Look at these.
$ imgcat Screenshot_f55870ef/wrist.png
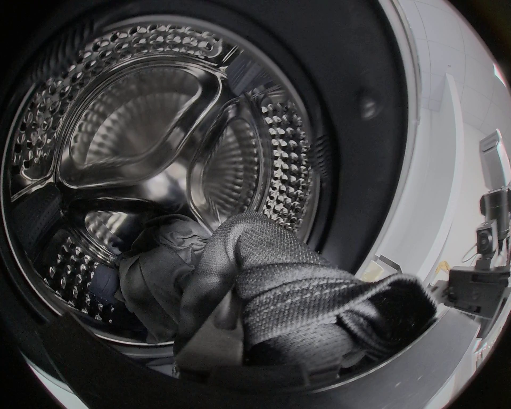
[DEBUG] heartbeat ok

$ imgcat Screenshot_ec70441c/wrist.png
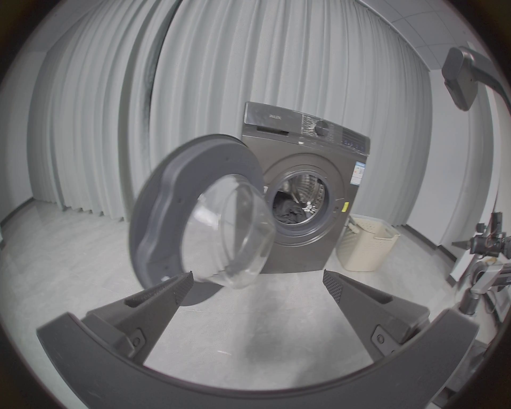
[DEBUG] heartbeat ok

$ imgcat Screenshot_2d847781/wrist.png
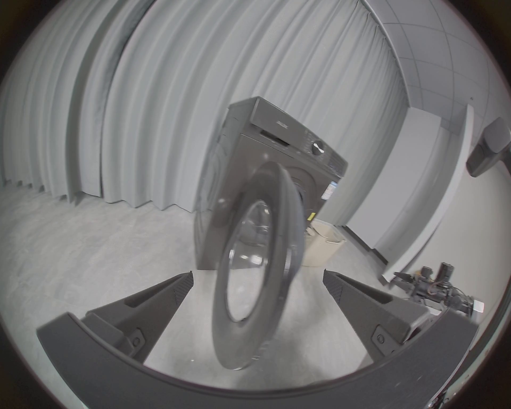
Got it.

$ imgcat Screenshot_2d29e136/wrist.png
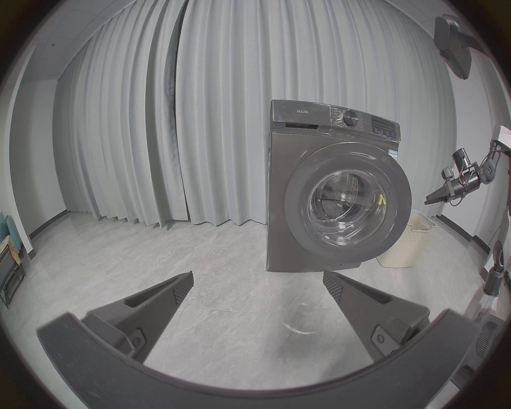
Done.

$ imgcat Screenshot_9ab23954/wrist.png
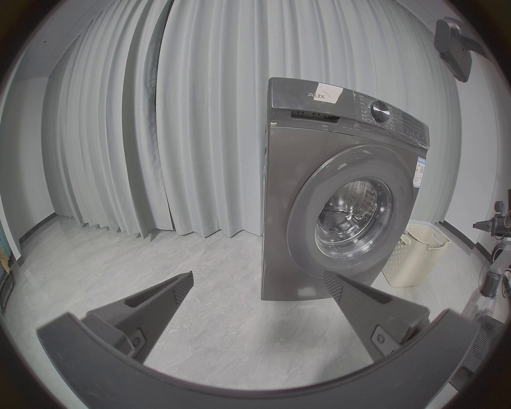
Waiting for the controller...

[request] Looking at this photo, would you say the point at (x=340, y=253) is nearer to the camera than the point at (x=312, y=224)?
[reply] No.
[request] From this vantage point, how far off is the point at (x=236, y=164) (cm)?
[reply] 89.5
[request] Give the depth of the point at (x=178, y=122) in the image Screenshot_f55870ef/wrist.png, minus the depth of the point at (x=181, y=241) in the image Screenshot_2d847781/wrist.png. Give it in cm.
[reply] -60.4
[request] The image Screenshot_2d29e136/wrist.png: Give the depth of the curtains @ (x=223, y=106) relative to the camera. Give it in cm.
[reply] 87.1
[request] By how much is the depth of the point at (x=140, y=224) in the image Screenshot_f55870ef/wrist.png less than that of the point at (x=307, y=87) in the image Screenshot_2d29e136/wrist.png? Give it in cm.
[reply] 55.0
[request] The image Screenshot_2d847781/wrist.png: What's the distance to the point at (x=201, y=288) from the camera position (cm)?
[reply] 62.3
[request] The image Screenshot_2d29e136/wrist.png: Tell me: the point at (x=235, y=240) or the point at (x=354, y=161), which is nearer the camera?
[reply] point at (x=354, y=161)
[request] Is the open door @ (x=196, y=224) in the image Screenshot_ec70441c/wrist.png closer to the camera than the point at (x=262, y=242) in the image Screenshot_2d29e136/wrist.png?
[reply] Yes.
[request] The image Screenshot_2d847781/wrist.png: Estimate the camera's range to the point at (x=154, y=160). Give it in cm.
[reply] 77.9
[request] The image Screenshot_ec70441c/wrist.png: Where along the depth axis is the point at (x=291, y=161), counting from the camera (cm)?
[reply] 52.5
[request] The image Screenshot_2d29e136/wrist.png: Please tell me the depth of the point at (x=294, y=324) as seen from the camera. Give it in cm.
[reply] 47.0
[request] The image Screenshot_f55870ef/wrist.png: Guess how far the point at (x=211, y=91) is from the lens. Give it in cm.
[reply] 23.0
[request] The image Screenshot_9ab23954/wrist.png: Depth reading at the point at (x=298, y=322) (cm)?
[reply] 48.2
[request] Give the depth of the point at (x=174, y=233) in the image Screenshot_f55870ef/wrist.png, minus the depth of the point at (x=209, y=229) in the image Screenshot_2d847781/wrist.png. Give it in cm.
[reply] -34.0
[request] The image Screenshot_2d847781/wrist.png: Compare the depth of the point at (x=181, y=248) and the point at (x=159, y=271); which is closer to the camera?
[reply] point at (x=159, y=271)
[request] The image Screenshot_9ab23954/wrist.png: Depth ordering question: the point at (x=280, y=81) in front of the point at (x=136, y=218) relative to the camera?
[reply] Yes.
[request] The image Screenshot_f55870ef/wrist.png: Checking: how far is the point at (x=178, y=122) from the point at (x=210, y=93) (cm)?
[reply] 9.7
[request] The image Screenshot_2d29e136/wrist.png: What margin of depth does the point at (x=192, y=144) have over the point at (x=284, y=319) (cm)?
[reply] 49.0
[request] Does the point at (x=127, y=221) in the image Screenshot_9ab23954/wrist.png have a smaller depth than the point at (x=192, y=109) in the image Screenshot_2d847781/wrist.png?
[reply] No.
